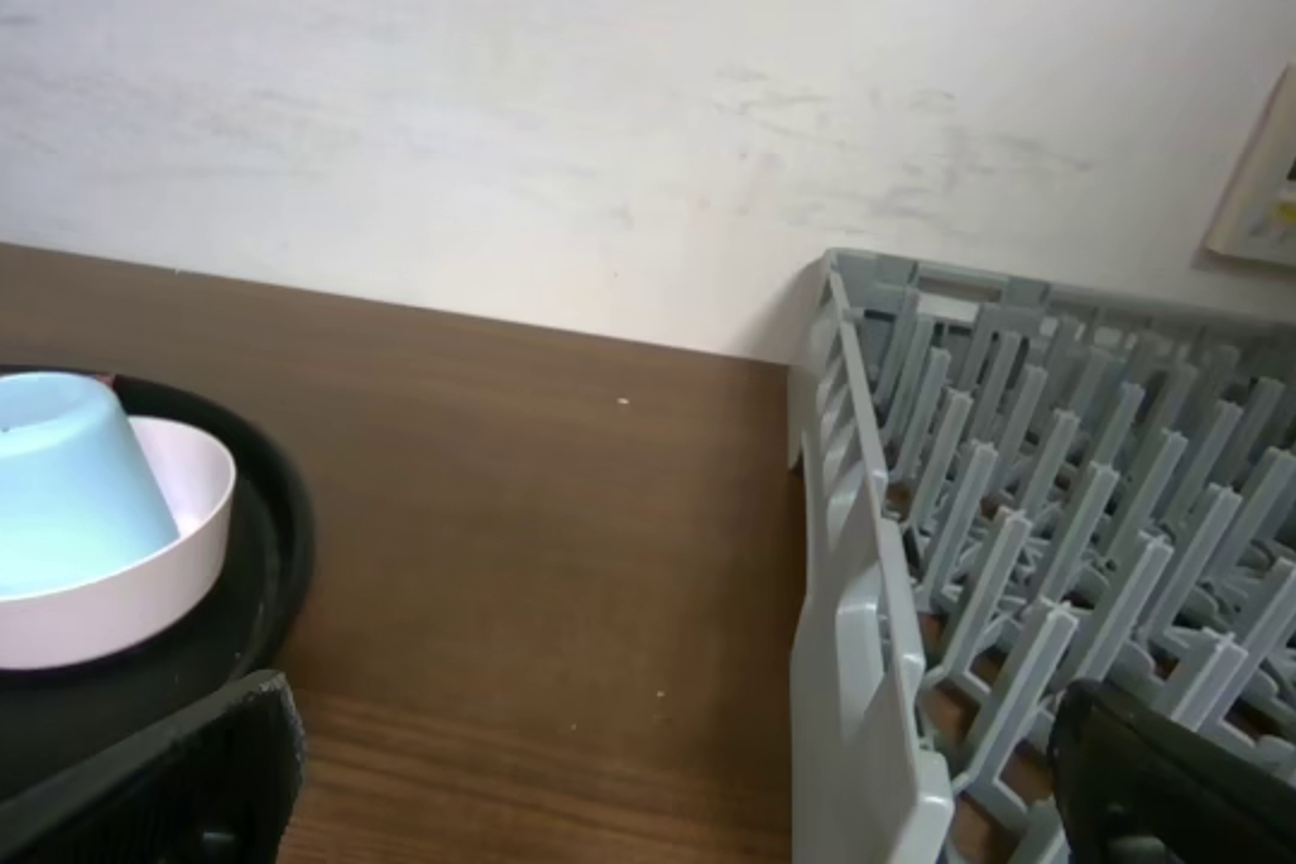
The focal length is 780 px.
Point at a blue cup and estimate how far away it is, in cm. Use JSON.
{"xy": [51, 512], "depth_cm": 25.8}
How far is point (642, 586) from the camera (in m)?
0.37
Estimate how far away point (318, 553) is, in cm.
36.4
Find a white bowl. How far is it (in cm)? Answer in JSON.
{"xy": [51, 627], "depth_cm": 26.1}
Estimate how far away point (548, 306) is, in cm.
61.6
